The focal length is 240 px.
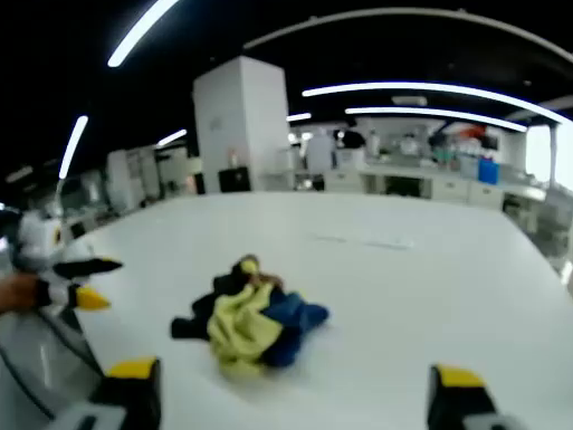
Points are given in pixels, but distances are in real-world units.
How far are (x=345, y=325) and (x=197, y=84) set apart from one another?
3882 mm

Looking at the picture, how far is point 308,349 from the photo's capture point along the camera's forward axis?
255 mm

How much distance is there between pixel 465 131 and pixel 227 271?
7.330 metres

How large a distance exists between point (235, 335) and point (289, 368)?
0.076 metres

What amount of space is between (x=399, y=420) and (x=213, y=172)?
3.464m

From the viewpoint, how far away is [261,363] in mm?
238

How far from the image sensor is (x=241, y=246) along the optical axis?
628mm

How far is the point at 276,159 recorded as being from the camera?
117.72 inches

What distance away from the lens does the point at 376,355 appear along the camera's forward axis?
229mm

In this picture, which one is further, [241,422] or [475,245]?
[475,245]

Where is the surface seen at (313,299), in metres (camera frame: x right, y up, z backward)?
(0.043, -0.135, -0.354)

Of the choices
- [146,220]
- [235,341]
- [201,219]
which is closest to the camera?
[235,341]

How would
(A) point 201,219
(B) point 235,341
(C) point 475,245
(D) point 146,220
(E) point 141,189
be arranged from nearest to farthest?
(B) point 235,341, (C) point 475,245, (A) point 201,219, (D) point 146,220, (E) point 141,189

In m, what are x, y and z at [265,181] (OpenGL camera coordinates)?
(-0.288, 0.462, -3.184)

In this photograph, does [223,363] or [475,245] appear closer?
[223,363]

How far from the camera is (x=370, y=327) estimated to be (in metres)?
0.279

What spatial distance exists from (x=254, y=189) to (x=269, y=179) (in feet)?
1.035

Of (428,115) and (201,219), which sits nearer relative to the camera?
(201,219)

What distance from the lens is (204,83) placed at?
3.020 metres

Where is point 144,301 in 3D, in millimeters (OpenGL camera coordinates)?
(-295, -164, -394)

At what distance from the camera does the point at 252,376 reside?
21.8cm

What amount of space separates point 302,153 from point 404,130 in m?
4.687

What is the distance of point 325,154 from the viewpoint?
2.621 metres
